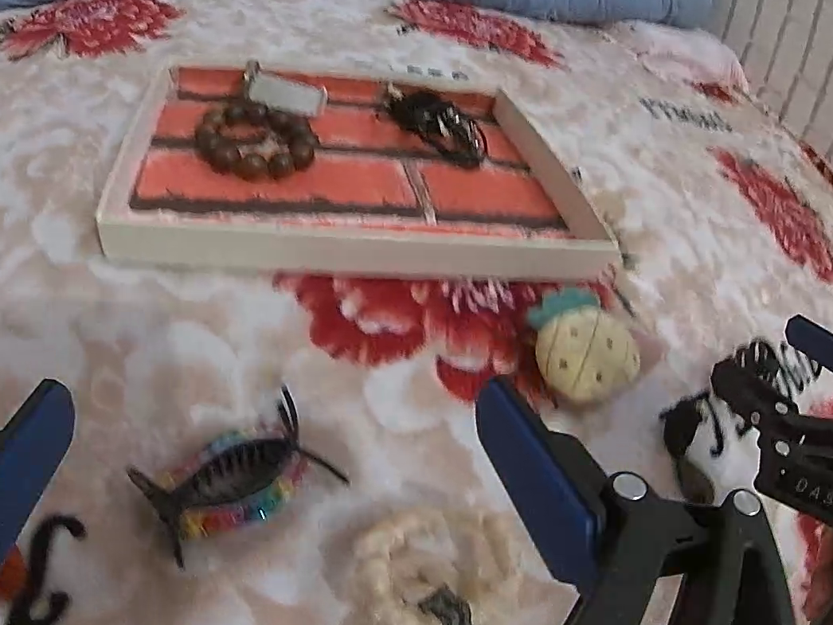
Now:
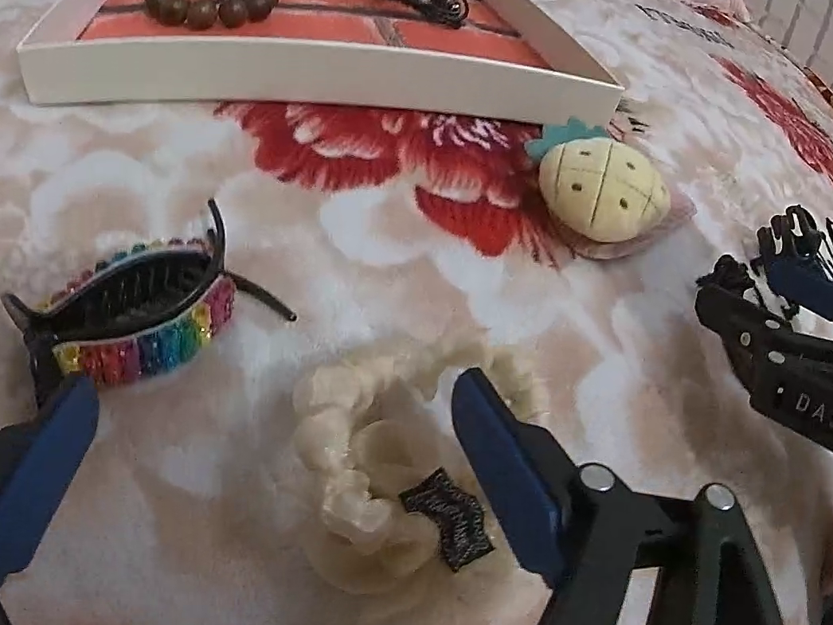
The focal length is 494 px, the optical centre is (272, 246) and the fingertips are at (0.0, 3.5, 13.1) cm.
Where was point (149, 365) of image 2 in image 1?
[249, 521]
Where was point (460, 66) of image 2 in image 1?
[479, 247]
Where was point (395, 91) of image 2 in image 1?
[423, 266]
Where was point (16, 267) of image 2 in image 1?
[124, 432]
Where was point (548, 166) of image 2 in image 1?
[543, 342]
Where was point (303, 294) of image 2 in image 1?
[354, 460]
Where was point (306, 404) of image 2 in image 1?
[363, 554]
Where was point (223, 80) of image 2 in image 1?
[278, 256]
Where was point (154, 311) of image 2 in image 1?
[250, 482]
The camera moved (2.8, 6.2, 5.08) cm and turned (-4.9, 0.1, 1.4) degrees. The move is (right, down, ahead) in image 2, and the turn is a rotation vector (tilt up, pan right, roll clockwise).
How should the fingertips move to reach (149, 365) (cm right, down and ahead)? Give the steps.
Same point in image 1: (249, 521)
Lens distortion: large, but it has little effect on this depth
Without the rotation = (249, 521) rotated by (4.9, -0.1, -1.4) degrees = (255, 469)
Shift in x = 255 - 149 = 106 px
Pixels from centre = 255 - 272 = -17 px
Depth = (focal length × move right - pixels from centre × move ahead) / shift = (494 × 2.8 - (-17) × 5.08) / 106 = (1383.2 - (-86.36)) / 106 = 1469.56 / 106 = 13.9 cm
Right of the camera ≈ -3.6 cm
Down from the camera ≈ 3.5 cm
From the fingertips = (right, down, depth) - fingertips = (-3.6, 3.5, 13.9) - (0.0, 3.5, 13.1) = (-3.6, 0.0, 0.8) cm
Between the fingers? maybe
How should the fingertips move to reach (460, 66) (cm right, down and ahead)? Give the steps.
Same point in image 1: (479, 247)
Lens distortion: too large to triangulate
Depth ≈ 21.7 cm
Right of the camera ≈ 9.2 cm
Down from the camera ≈ -8.8 cm
From the fingertips = (right, down, depth) - fingertips = (9.2, -8.8, 21.7) - (0.0, 3.5, 13.1) = (9.2, -12.3, 8.6) cm
Between the fingers? no
